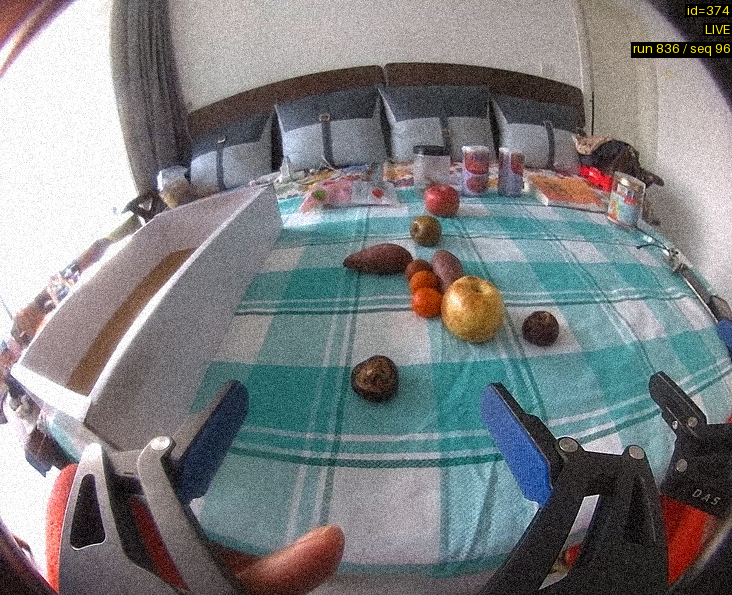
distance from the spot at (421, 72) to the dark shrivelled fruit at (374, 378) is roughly 61.8 inches
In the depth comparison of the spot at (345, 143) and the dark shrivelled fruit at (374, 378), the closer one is the dark shrivelled fruit at (374, 378).
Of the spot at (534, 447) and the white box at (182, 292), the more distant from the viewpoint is the white box at (182, 292).
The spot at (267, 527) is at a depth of 5.6 inches.
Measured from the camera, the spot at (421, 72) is 42.9 inches away.
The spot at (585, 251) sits 14.3 inches from the camera.
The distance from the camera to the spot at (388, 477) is 6.7 inches.
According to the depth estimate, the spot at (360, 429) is 8.0 inches from the camera.
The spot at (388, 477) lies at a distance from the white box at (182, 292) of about 9.4 inches.
